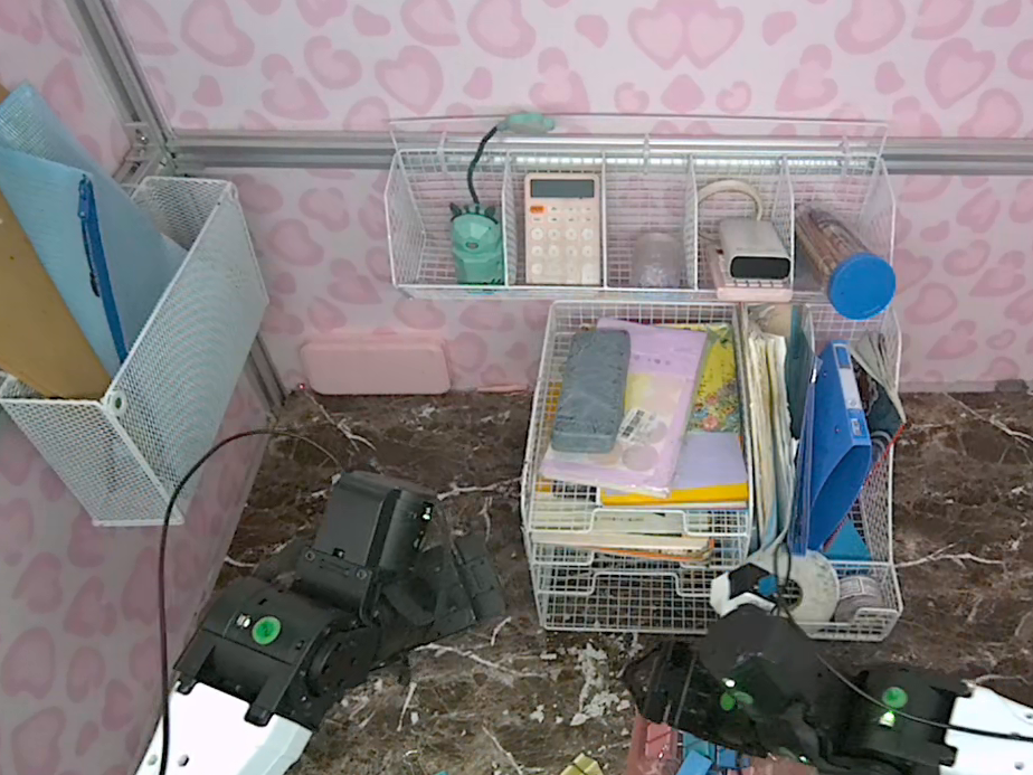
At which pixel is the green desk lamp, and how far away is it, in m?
(476, 230), 0.927 m
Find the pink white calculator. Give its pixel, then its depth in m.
(561, 210), 0.961 m
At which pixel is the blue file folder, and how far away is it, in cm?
(834, 437), 91.4 cm
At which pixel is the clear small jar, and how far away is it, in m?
(656, 258), 0.969 m
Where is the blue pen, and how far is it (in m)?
(100, 265), 0.682 m
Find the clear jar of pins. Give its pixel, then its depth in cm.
(855, 595), 94.8 cm
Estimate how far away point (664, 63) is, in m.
0.915
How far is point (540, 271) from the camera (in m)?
0.972
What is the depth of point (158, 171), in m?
0.948
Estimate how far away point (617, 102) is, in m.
0.951
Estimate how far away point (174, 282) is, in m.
0.792
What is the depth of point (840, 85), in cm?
93.7
